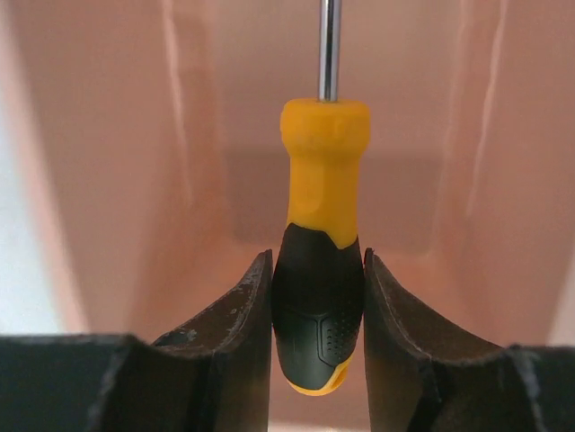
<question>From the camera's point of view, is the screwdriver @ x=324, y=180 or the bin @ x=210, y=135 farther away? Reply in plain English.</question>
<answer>Seen from the camera, of the bin @ x=210, y=135 and the screwdriver @ x=324, y=180 the further one is the bin.</answer>
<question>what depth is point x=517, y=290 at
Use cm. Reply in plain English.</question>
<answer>From where the picture was taken, point x=517, y=290 is about 17.6 cm away.</answer>
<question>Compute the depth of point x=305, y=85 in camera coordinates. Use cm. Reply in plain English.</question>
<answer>Point x=305, y=85 sits 25.8 cm from the camera.</answer>
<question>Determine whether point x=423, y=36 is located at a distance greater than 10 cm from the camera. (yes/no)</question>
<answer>Yes</answer>
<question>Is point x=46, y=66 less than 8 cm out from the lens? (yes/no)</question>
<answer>No</answer>
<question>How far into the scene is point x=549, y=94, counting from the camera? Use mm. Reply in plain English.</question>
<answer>The estimated depth of point x=549, y=94 from the camera is 155 mm.</answer>
